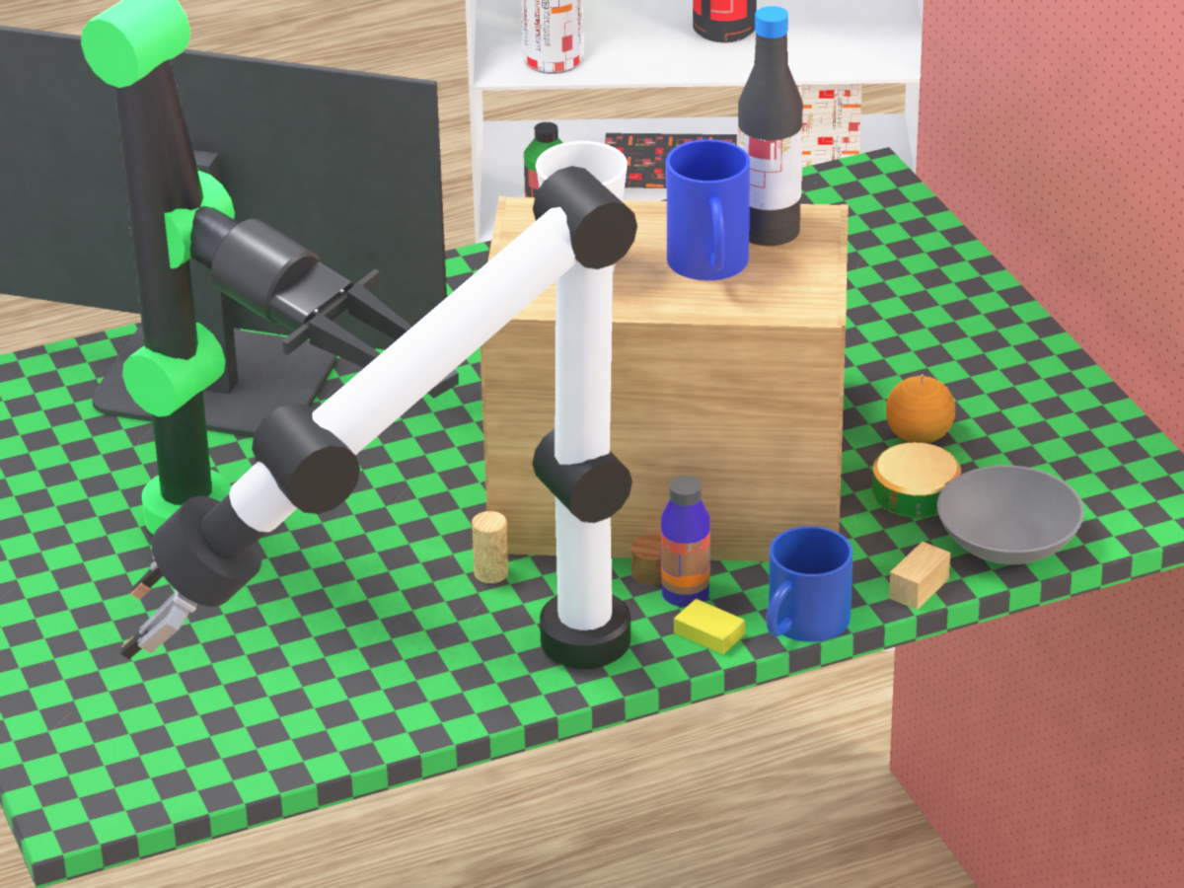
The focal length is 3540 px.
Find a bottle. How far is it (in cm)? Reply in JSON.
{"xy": [772, 133], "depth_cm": 326.2}
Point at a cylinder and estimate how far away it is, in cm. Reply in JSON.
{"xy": [646, 559], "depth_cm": 333.6}
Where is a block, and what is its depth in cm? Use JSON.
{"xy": [920, 575], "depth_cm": 330.7}
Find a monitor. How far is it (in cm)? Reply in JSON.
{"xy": [275, 168], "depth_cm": 346.0}
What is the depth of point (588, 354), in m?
3.069
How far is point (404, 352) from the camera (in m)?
2.904
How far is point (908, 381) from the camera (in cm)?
351.4
